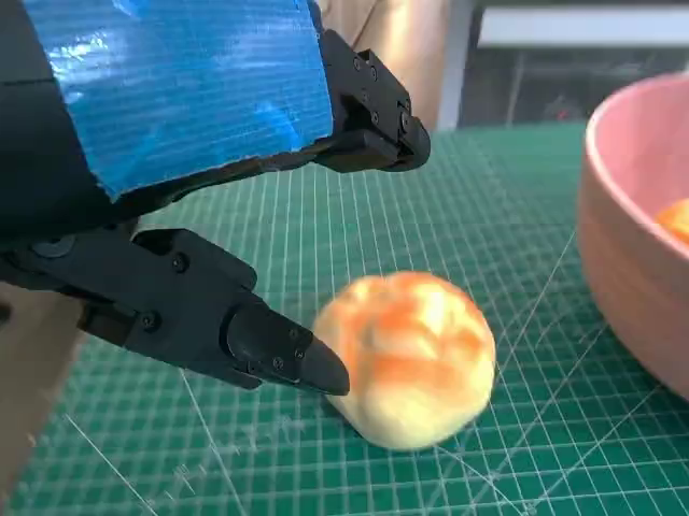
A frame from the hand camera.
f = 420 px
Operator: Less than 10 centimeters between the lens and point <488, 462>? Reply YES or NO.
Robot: NO
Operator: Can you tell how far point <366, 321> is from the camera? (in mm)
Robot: about 173 millimeters
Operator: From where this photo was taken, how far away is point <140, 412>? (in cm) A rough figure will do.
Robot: about 19 centimeters
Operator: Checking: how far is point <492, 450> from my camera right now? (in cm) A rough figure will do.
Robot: about 18 centimeters
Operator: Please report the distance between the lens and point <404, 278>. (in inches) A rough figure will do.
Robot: about 7 inches
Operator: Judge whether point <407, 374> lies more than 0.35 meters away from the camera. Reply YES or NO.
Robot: NO
